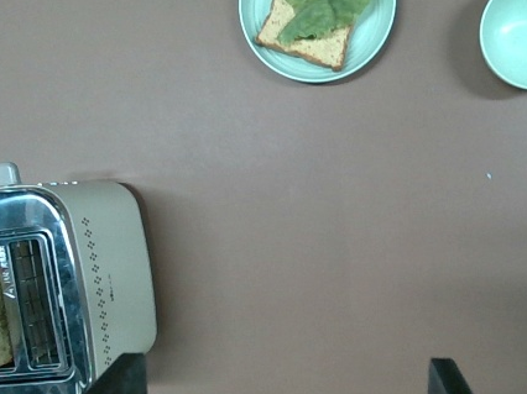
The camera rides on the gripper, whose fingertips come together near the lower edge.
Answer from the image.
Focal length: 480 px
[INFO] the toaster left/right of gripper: left
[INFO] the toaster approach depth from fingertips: 33 centimetres
